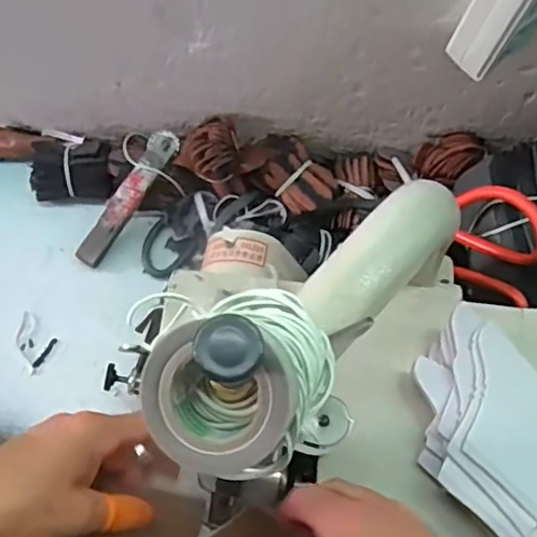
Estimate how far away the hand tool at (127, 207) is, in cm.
60.3
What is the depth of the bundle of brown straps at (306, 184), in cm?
59.5
